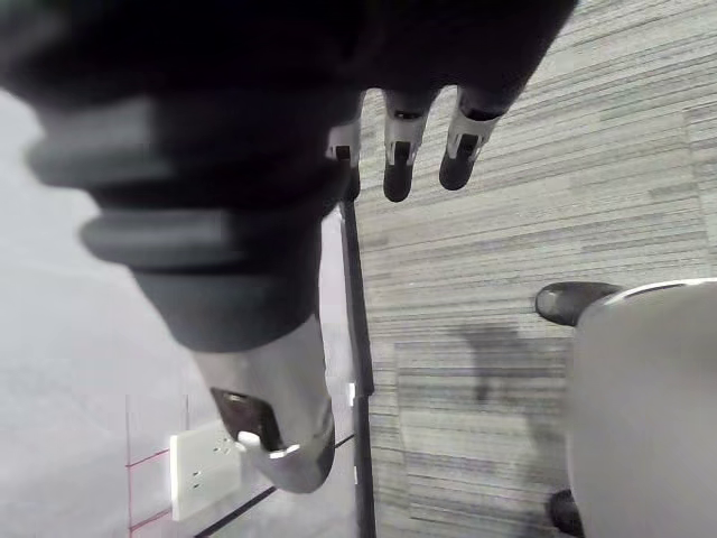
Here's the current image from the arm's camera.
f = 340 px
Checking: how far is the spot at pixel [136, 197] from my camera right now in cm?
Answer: 4.7 centimeters
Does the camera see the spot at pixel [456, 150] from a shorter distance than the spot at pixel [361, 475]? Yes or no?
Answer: Yes
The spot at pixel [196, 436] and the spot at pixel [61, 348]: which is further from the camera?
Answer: The spot at pixel [196, 436]
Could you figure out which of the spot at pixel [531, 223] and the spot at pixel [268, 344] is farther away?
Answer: The spot at pixel [531, 223]
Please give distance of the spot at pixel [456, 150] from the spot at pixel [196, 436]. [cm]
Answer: 35.9 centimeters
